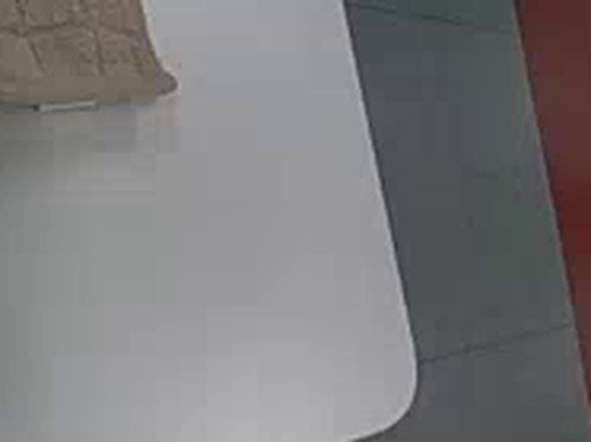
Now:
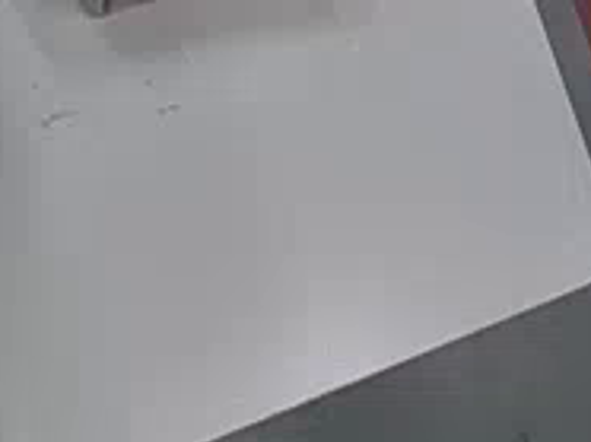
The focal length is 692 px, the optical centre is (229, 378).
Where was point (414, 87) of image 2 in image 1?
[215, 223]
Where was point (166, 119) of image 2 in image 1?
out of view
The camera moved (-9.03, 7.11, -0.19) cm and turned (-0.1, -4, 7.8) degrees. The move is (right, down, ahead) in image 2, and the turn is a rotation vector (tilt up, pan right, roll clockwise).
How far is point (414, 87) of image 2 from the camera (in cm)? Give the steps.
Same point in image 1: (215, 223)
Lens distortion: small
With the camera's turn undone = (215, 223) rotated by (0.1, 4, -7.8) degrees = (242, 222)
Shift in x = 242 - 414 = -172 px
Pixels from centre = 242 - 229 = 13 px
Depth = (focal length × move right - pixels from centre × move ahead) / shift = (692 × (-9.03) - 13 × (-0.19)) / (-172) = (-6248.76 - (-2.47)) / (-172) = -6246.29 / (-172) = 36.3 cm
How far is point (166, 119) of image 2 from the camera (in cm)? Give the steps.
Same point in image 1: out of view, so can't triangulate
Depth ≈ 29.0 cm
